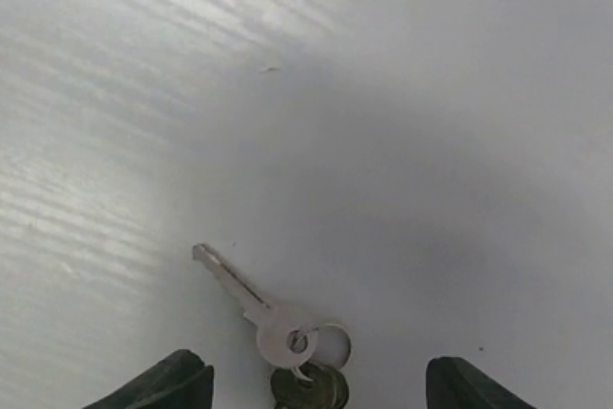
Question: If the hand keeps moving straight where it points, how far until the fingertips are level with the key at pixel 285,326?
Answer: ~2.4 cm

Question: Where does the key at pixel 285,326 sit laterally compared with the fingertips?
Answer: left: 1.0 cm

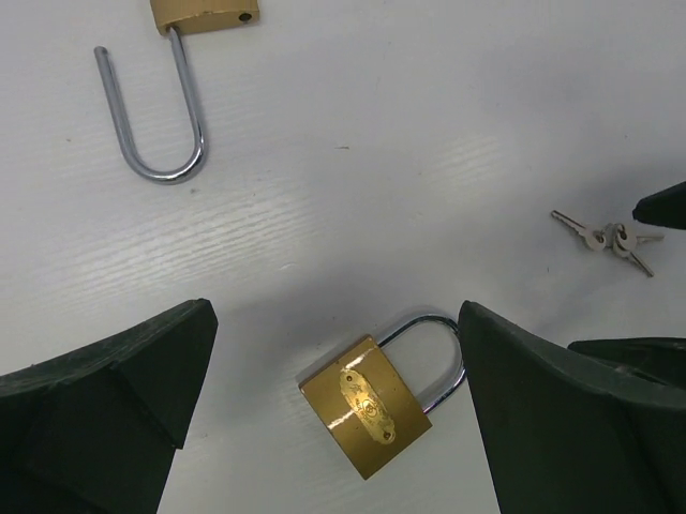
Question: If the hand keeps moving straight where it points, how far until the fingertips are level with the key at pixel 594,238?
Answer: ~11.0 cm

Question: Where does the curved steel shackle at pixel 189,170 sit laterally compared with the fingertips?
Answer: left: 8.4 cm

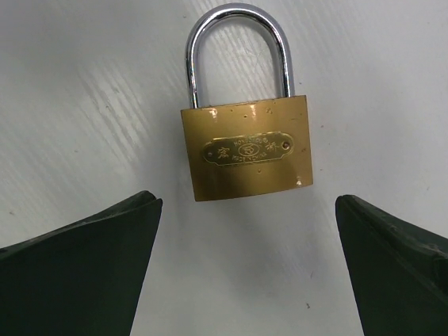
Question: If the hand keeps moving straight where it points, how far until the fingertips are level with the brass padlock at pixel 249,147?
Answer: ~2.8 cm

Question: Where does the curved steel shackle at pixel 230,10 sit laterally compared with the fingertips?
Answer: left: 0.9 cm

